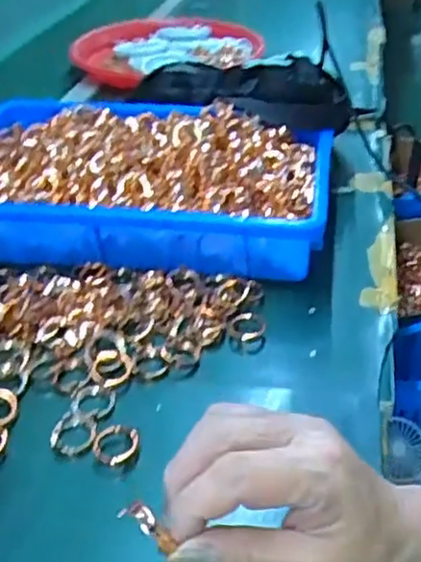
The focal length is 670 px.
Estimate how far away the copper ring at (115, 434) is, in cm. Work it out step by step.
Edge pixels: (92, 447), (140, 447)
Physical size ≈ 2.9 cm
Size in the image = 140 − 92 = 48 px
Distance from the camera = focal length × physical size ÷ size in the image = 670 × 2.9 ÷ 48 = 40.5 cm
